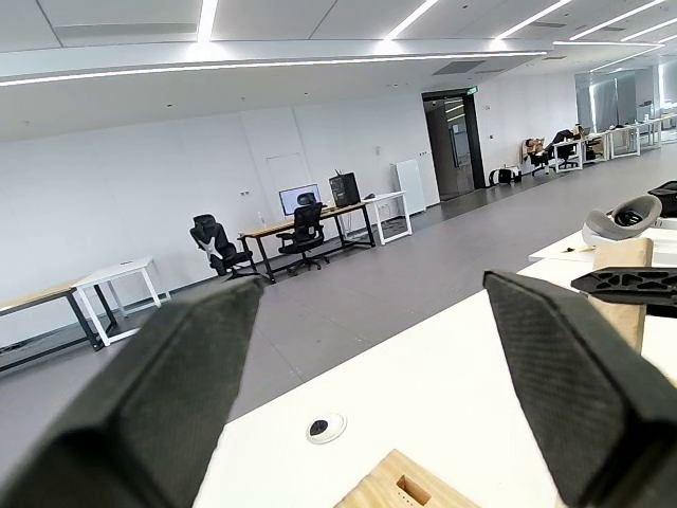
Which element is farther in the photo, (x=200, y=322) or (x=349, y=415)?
(x=349, y=415)

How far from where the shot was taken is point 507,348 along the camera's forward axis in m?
0.087

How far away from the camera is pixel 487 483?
0.321 metres

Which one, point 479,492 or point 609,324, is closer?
point 609,324

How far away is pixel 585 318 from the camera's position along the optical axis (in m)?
0.062

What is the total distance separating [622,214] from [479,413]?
692 millimetres

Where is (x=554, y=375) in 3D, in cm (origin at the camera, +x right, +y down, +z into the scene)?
(4.1, 2.1, 6.5)

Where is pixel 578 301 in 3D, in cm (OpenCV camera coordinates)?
(4.7, 0.6, 6.6)

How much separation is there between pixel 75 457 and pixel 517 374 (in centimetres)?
9.0

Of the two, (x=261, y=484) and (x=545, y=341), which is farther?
(x=261, y=484)

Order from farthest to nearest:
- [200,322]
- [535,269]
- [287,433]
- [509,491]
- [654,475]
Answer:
[535,269] → [287,433] → [509,491] → [200,322] → [654,475]

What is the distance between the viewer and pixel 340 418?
44.8 cm

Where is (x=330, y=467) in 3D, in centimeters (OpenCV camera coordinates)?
(-2.4, 23.3, 38.0)

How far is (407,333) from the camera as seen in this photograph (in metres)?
0.621

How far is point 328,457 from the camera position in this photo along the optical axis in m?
0.393

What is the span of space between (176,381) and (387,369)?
500 millimetres

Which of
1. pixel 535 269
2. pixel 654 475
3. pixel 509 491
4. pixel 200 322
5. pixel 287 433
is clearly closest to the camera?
pixel 654 475

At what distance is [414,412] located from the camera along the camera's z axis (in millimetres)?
438

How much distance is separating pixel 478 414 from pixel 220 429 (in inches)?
16.44

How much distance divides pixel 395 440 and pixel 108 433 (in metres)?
0.408

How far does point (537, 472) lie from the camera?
1.056 feet

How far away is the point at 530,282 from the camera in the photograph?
78 mm
